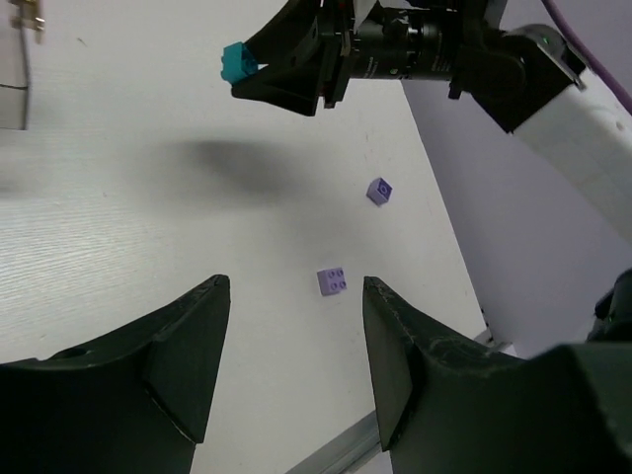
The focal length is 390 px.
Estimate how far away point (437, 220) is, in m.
0.755
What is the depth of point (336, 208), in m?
0.595
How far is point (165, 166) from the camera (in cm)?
44.8
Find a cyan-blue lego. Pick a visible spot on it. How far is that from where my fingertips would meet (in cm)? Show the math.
Where the fingertips would meet: at (294, 284), depth ≈ 14.9 cm
Cyan-blue lego: at (240, 63), depth ≈ 34.2 cm
Ahead = object depth − fingertip depth = 34.2 − 14.9 = 19.3 cm
Right of the fingertips ≈ -5.5 cm
Down from the fingertips ≈ -17.4 cm
Distance = √(ahead² + right² + down²) = √(19.3² + (-5.5)² + (-17.4)²) = 26.6 cm
